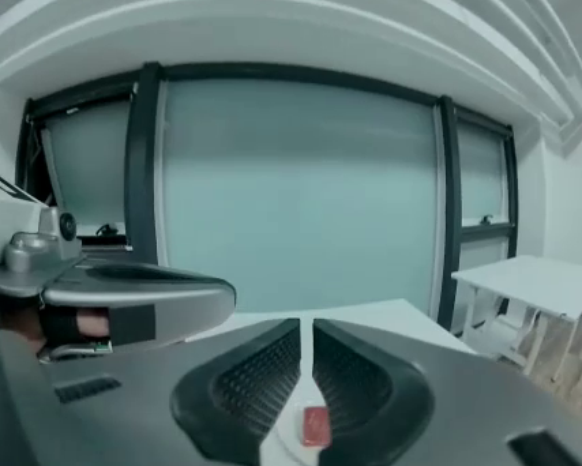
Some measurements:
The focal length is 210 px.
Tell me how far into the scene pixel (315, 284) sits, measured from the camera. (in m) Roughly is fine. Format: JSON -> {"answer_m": 1.04}
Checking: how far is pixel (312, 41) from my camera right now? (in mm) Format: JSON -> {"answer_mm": 647}
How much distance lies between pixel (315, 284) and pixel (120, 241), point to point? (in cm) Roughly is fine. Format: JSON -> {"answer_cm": 97}
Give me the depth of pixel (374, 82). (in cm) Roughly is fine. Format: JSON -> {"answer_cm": 89}
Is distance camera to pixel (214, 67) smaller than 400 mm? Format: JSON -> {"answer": false}
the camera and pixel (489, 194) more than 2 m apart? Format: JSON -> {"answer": false}
